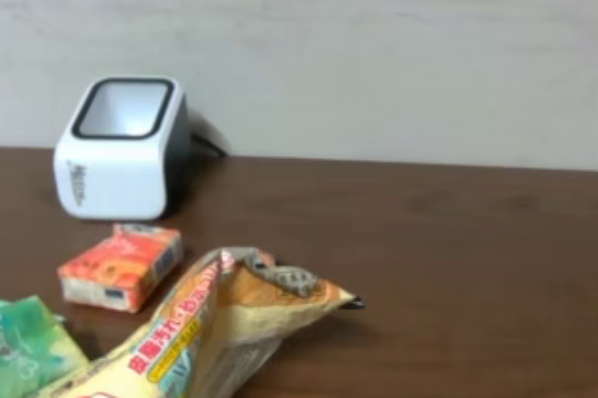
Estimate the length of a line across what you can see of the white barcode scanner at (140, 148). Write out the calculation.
Real span ≈ 10.3 cm
Edges: (55, 148), (187, 148)
Span in the image = 187 − 55 = 132 px
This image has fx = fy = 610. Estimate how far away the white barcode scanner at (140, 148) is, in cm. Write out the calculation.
Distance from the camera = focal length × real span ÷ span in the image = 610 × 10.3 ÷ 132 = 47.6 cm
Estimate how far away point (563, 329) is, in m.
0.39
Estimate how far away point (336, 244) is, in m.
0.47
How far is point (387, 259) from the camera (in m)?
0.46
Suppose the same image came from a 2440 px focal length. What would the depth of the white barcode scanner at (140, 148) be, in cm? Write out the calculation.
Distance from the camera = focal length × real span ÷ span in the image = 2440 × 10.3 ÷ 132 = 190.4 cm
